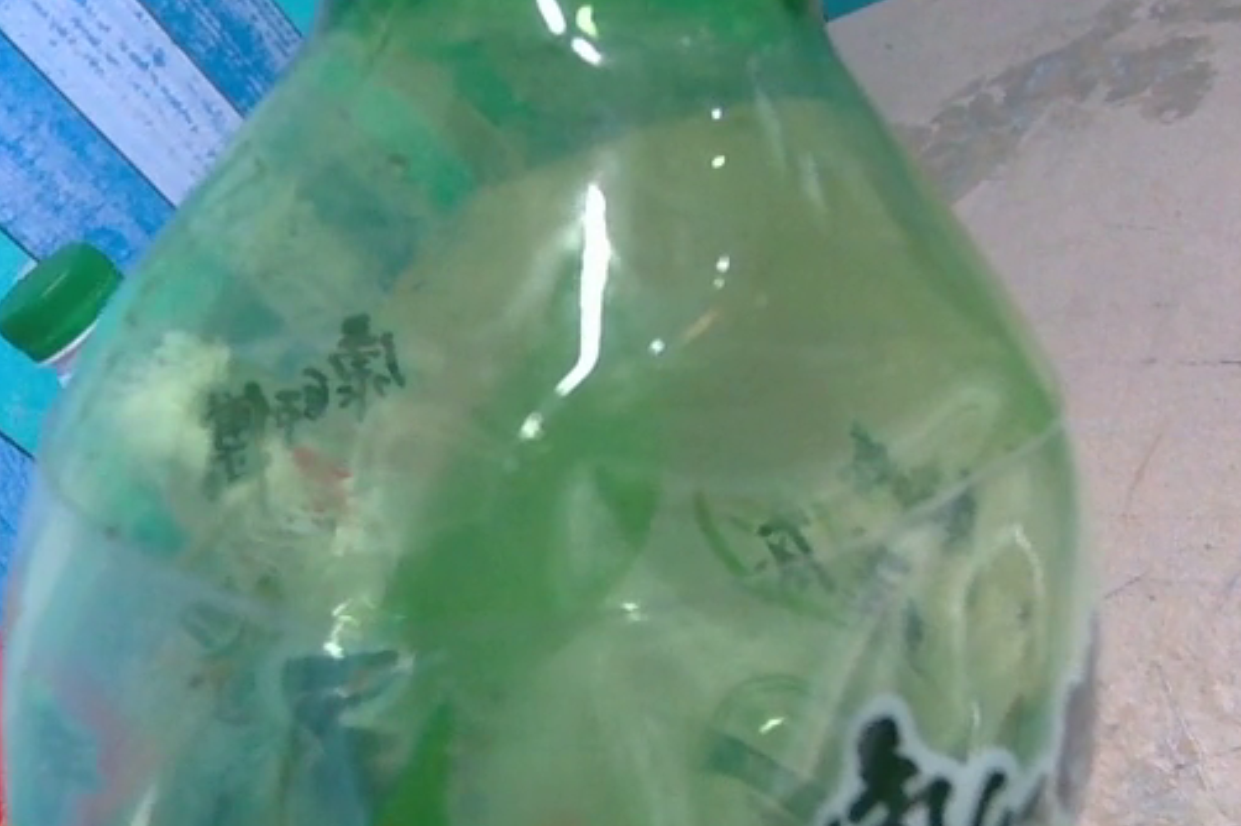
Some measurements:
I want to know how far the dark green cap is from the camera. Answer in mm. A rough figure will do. 302
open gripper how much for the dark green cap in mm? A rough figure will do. 39
